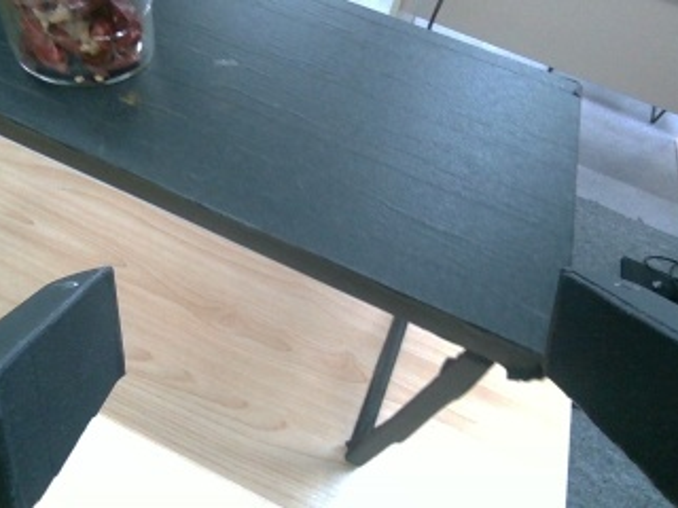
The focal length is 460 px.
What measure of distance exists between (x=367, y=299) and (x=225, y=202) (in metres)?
0.065

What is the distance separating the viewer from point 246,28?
24.5cm

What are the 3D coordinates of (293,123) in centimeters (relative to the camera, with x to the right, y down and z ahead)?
(-2.1, -5.9, 20.6)

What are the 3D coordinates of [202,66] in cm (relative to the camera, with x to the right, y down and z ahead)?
(-6.7, -9.1, 21.8)

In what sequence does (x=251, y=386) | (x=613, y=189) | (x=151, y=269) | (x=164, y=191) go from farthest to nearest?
(x=613, y=189), (x=151, y=269), (x=251, y=386), (x=164, y=191)

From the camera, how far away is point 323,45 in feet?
0.821

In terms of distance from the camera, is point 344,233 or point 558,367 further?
point 344,233

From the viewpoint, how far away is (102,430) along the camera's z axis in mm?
300

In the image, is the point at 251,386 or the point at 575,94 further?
the point at 251,386

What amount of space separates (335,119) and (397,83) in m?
0.050

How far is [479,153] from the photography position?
8.75 inches

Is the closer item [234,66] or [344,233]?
[344,233]

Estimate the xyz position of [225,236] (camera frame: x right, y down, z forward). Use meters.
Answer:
(-0.044, -0.007, 0.175)

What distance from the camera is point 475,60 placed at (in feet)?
0.901

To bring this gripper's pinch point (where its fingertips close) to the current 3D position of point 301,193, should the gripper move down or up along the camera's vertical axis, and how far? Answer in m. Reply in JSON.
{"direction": "up", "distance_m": 0.033}

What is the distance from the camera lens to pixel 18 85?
7.23 inches

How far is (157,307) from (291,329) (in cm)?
11.0

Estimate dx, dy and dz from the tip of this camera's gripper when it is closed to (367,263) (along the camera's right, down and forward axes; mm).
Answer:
(12, -5, 56)

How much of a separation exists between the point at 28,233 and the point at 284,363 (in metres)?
0.247

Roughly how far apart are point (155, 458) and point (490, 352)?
0.243 meters

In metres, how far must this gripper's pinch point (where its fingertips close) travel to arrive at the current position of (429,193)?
0.100

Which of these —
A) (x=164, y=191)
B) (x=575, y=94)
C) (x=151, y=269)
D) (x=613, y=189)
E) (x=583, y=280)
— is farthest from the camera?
(x=613, y=189)

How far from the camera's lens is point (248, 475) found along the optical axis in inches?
12.13

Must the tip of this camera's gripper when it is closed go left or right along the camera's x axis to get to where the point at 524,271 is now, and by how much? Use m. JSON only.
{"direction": "right", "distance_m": 0.072}

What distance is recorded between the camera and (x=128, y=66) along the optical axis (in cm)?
19.8

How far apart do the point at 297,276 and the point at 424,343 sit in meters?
0.124

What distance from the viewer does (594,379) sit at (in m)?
0.087
